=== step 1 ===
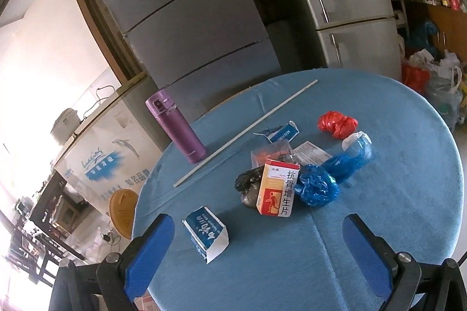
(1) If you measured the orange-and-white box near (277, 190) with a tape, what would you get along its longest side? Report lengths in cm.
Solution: 9.0 centimeters
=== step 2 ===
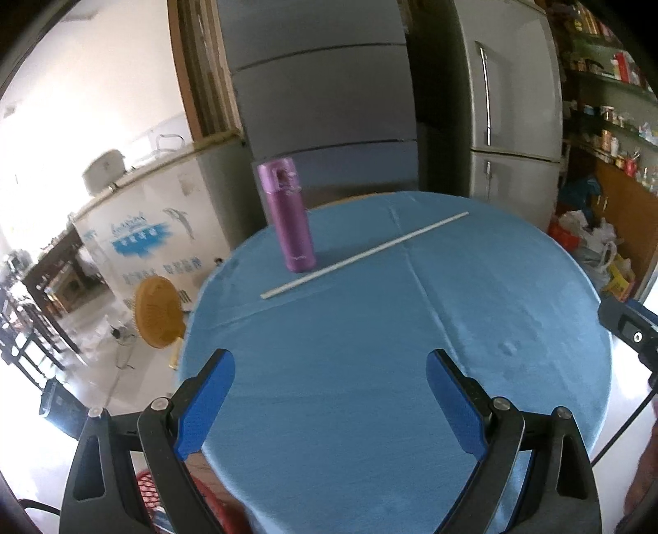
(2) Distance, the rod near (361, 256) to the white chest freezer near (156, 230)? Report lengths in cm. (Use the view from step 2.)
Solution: 103.5 centimeters
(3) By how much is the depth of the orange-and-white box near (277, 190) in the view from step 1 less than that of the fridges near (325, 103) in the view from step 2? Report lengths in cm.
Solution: 34.0 centimeters
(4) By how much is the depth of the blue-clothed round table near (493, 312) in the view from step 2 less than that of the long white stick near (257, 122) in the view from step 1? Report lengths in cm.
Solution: 24.0 centimeters
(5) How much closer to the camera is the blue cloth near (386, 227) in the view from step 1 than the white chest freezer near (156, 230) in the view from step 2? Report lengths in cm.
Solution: 75.7 centimeters
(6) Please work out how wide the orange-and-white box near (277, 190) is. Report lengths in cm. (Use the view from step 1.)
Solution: 5.6 centimeters
